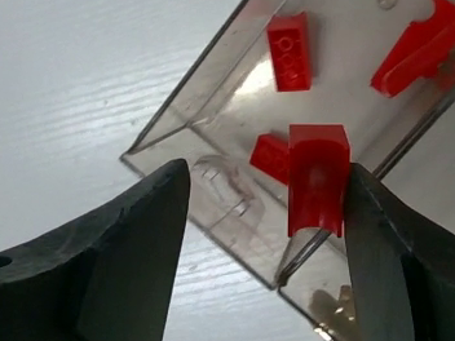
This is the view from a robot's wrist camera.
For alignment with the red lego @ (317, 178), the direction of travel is right.
